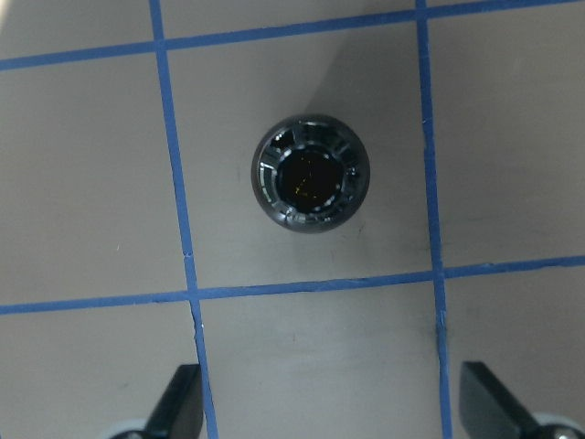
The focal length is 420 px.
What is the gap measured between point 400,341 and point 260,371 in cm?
14.6

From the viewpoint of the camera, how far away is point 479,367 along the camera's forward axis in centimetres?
13.9

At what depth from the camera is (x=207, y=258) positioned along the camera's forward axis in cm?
42.0

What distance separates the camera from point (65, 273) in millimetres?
428

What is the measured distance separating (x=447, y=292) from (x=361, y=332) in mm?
93

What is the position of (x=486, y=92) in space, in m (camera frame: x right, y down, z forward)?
(0.174, -0.116, 0.387)

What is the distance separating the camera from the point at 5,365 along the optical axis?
0.444 m

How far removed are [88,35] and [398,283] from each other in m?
0.378

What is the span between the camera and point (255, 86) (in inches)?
15.57

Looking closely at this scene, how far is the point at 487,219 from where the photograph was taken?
40.3 centimetres

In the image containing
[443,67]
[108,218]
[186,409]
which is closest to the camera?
[186,409]

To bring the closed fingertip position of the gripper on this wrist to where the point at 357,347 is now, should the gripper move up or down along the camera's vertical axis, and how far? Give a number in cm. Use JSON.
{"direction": "down", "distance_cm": 7.0}

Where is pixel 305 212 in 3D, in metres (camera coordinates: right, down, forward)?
(0.005, -0.004, 0.251)

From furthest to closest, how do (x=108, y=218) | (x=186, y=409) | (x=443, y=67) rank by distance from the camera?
(x=108, y=218) > (x=443, y=67) > (x=186, y=409)

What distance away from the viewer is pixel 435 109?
0.391 meters

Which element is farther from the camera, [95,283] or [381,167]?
[95,283]

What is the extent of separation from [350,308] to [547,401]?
22.1cm

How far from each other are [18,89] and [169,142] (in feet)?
0.506

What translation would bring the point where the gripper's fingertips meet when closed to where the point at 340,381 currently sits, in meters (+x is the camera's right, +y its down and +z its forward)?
(0.033, 0.108, 0.270)

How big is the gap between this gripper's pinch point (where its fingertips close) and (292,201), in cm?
11.4

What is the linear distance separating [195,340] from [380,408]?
20.2 cm

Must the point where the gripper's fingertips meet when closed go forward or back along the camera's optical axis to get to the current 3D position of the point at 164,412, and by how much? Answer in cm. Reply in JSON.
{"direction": "back", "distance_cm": 4.6}

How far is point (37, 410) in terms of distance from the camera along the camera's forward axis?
449mm

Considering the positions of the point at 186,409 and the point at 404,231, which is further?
the point at 404,231

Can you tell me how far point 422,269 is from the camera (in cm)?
41.2

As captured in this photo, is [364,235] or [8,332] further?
[8,332]

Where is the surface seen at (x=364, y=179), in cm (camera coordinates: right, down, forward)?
(4.0, -2.3, 25.2)
